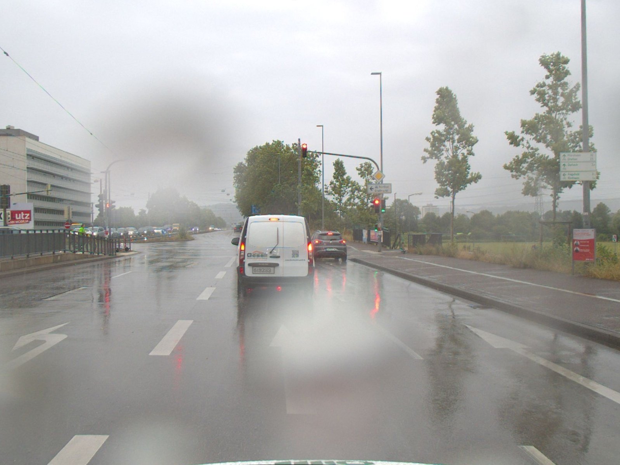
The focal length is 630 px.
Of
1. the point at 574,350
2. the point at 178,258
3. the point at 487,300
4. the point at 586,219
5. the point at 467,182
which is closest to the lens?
the point at 574,350

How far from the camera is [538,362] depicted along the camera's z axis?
731 centimetres

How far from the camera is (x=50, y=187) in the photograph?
6660 cm

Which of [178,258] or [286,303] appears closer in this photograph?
[286,303]

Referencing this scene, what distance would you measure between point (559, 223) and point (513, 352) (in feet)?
50.4

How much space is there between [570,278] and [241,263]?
28.2 feet

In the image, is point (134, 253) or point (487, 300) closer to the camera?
point (487, 300)

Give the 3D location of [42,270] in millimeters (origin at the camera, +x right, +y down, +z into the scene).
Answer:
(-9294, 1268, 21520)

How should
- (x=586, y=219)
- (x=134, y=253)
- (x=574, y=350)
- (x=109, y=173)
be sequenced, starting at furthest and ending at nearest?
1. (x=134, y=253)
2. (x=109, y=173)
3. (x=586, y=219)
4. (x=574, y=350)

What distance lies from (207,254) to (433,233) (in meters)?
29.0

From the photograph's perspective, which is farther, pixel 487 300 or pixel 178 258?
pixel 178 258

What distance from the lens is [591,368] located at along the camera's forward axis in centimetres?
705

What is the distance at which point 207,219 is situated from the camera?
13.5 metres

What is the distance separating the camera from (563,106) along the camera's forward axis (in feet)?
74.0

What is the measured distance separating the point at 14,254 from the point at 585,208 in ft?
58.6

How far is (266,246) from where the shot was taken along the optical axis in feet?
44.7

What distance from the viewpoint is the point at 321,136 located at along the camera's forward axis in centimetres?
3968

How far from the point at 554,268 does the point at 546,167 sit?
3.96 metres

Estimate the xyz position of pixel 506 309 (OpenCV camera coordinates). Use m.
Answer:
(3.72, 1.39, 11.98)

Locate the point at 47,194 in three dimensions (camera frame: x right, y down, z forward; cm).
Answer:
(-2828, -386, 6666)

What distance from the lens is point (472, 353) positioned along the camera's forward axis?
7.82 meters

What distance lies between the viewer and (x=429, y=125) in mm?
39087

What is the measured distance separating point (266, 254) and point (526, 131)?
1272 centimetres
